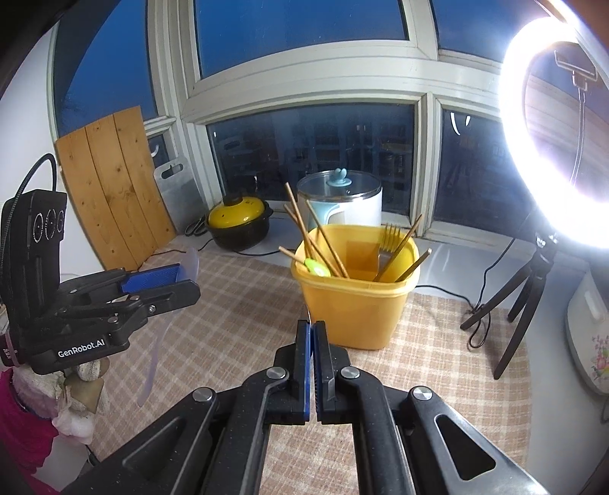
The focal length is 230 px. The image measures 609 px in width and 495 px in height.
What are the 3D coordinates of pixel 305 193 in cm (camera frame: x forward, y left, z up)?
(41.0, 0.2, 12.9)

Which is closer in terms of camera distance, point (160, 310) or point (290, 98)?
point (160, 310)

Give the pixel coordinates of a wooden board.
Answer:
[110, 190]

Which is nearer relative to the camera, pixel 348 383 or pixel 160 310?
pixel 348 383

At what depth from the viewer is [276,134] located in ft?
1.895

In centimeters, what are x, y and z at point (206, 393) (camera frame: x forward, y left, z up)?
(6.5, 3.3, -4.3)

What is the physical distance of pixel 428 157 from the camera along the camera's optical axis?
408 millimetres

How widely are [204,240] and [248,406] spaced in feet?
2.108

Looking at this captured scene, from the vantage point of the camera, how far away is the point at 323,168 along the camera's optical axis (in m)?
0.595

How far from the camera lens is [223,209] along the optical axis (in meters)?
0.530

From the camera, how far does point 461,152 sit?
1.321 feet

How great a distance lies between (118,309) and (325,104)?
579 millimetres

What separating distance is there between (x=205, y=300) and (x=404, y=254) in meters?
0.369

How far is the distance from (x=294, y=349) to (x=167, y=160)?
808 millimetres

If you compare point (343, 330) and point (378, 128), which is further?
point (378, 128)

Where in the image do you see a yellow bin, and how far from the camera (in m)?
[356, 301], 0.241 m

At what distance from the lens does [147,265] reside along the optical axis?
558 mm

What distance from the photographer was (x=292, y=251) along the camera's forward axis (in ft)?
1.734

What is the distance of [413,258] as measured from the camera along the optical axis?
0.258m

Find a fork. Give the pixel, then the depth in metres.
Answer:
(388, 240), 0.301 metres
